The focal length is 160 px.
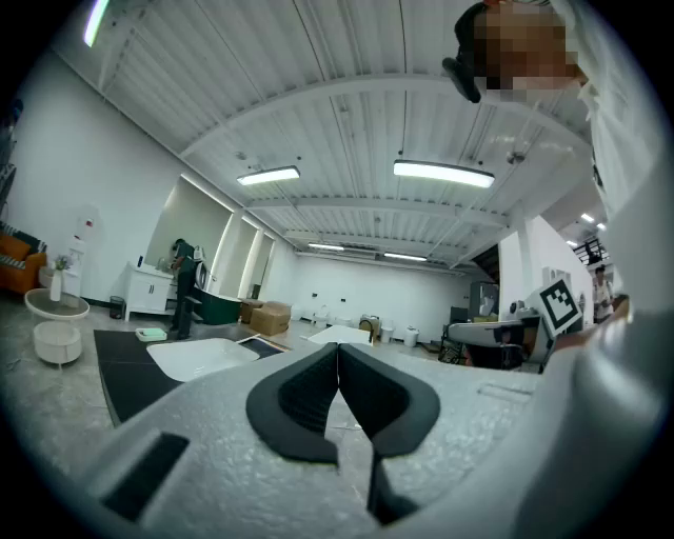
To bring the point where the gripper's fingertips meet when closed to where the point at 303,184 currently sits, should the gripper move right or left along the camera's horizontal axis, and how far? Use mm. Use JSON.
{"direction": "left", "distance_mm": 636}

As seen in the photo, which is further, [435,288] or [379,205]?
[435,288]

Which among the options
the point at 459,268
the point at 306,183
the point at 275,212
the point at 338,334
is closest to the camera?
the point at 338,334

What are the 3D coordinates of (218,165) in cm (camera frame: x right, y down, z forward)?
(-225.4, -187.2, 226.9)

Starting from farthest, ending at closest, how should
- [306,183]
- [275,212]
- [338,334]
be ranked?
[275,212] > [306,183] > [338,334]

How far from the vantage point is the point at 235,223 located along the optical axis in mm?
3455

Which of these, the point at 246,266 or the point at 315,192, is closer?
the point at 315,192

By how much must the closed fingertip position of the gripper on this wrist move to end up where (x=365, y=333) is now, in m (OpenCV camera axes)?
(0.466, 1.118, 2.452)

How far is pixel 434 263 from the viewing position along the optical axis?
4.81 metres

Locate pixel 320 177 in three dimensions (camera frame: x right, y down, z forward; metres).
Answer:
(-0.290, -1.451, 2.416)

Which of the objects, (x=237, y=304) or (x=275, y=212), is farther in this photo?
(x=275, y=212)

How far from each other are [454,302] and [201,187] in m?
7.56

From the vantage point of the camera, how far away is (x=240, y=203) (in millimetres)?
3264

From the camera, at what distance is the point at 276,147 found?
1.89 metres

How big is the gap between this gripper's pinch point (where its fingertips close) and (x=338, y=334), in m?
2.29

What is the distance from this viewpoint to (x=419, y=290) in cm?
485.0

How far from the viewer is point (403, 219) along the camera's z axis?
313.6 cm

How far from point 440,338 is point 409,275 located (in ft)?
7.95

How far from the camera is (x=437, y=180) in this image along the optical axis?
1921mm

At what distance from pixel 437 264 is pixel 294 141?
5199 mm

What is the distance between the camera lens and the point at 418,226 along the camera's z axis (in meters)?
3.27

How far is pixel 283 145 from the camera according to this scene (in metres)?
1.84

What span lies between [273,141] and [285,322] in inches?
142.95

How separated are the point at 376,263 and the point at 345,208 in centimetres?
275.0

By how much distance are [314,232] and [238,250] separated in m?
2.18

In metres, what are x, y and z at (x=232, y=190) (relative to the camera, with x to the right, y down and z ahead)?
(-2.355, -1.668, 2.943)

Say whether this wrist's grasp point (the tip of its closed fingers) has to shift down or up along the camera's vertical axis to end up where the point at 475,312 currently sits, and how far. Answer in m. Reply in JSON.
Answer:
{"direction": "down", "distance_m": 1.119}
